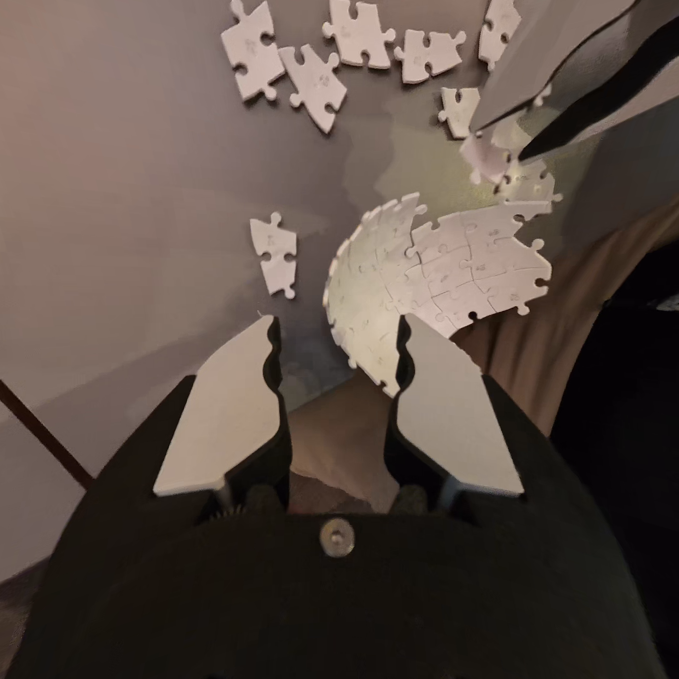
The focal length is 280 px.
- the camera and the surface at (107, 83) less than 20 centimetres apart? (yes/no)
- Yes.
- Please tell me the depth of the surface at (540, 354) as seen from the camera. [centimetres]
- About 27.9 centimetres.
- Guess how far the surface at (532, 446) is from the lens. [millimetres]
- About 69 millimetres.
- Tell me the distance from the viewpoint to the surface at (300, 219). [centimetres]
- About 16.3 centimetres.
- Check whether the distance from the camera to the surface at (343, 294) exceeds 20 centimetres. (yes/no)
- No.
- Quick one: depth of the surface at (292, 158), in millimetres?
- About 156 millimetres.
